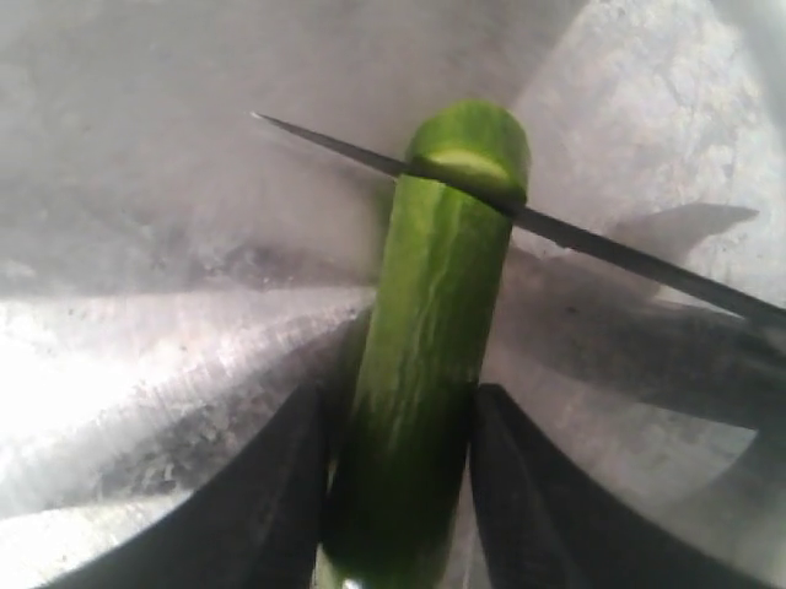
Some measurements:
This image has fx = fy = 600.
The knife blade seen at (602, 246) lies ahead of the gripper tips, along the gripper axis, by 1.3 inches.
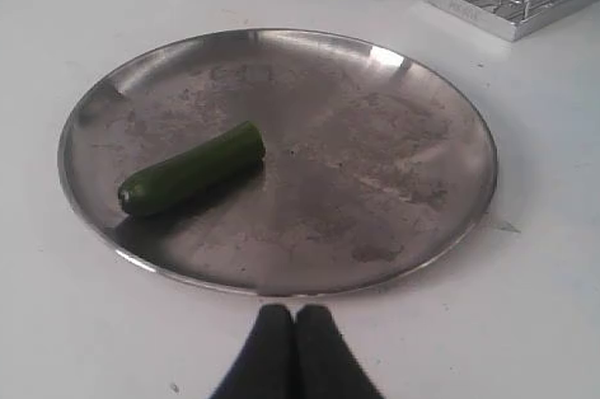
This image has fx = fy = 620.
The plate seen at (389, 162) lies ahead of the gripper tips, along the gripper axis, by 10.3 inches.
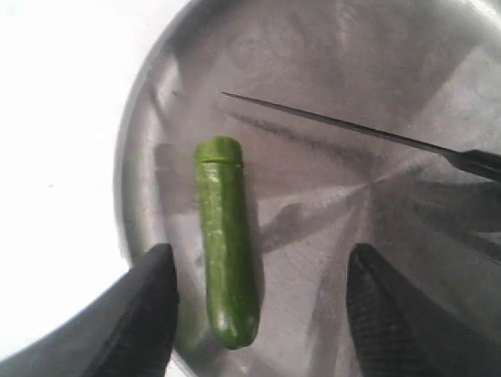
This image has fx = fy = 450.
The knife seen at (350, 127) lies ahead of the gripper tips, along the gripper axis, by 5.5 inches.
